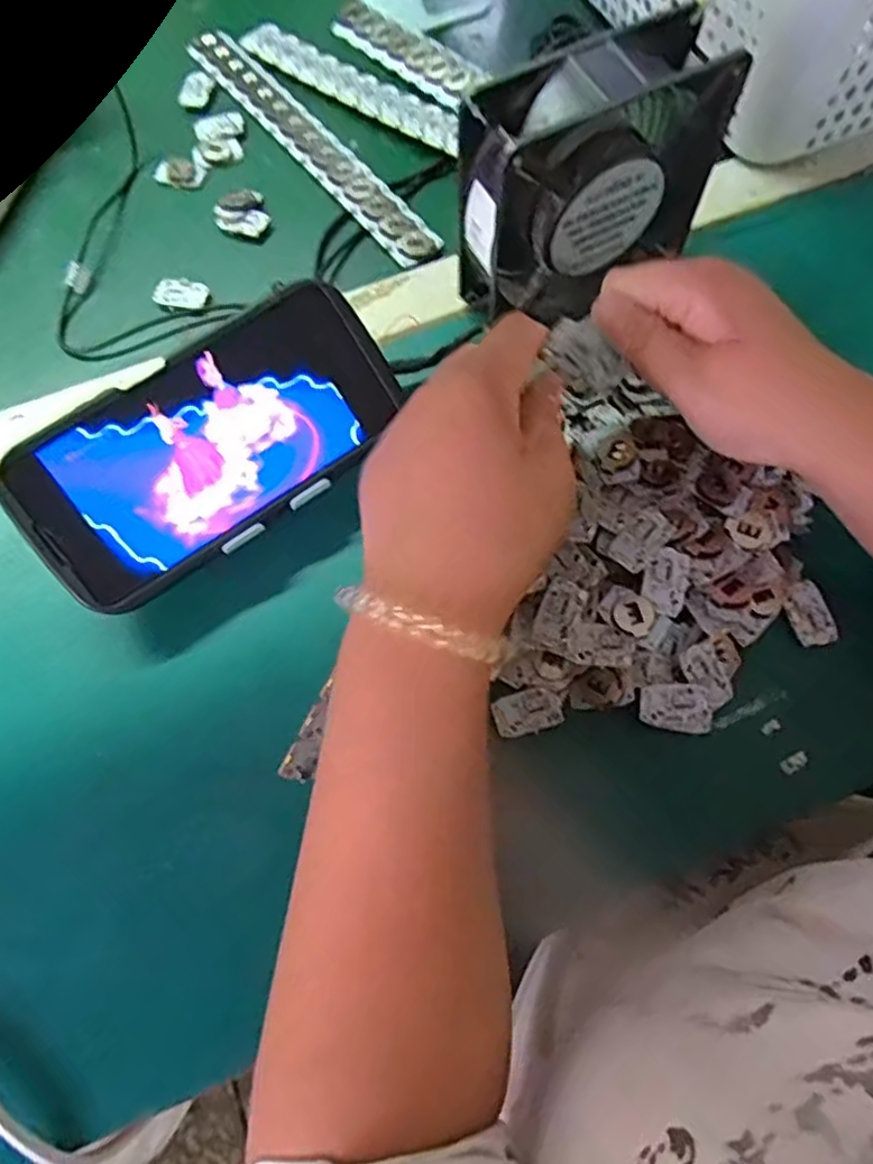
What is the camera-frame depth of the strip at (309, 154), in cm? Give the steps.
Opposite edges: (202, 33), (428, 261)
Actual size parallel to the image plane ≈ 20.5 cm
Size in pixels = √((428 - 202)² + (261 - 33)²) = 321 px
Focal length ≈ 710 px
Depth = focal length × actual size / size in pixels = 710 × 20.5 / 321 = 45.3 cm
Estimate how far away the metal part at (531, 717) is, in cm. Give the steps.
Opposite edges: (492, 720), (563, 702)
Actual size parallel to the image plane ≈ 3.2 cm
Size in pixels = √((563 - 492)² + (720 - 702)²) = 73 px
Depth = focal length × actual size / size in pixels = 710 × 3.2 / 73 = 31.1 cm
